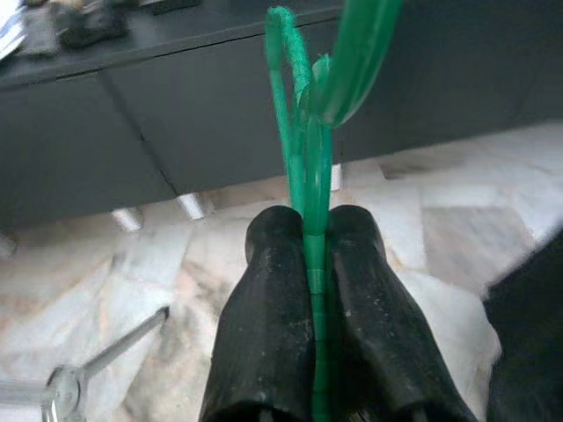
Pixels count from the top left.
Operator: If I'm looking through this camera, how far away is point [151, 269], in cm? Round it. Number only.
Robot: 93
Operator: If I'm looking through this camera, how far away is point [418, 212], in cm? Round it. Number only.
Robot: 91
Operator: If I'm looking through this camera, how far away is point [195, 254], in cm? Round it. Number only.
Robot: 94
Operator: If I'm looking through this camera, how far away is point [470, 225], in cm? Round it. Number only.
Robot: 87
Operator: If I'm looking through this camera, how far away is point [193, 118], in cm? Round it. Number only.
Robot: 60
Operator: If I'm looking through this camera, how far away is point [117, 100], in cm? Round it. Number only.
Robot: 55
